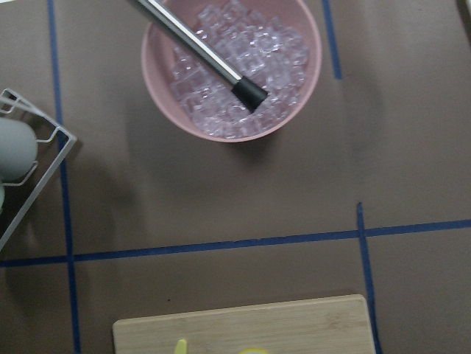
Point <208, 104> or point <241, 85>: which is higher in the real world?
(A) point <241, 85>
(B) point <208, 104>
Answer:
(A)
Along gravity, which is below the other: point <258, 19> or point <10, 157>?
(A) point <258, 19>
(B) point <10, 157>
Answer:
(A)
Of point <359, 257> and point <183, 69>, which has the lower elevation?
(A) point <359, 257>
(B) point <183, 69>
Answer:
(A)
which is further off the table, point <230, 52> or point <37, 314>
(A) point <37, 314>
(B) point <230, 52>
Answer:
(B)
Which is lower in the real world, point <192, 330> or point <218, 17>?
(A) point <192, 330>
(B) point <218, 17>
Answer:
(A)
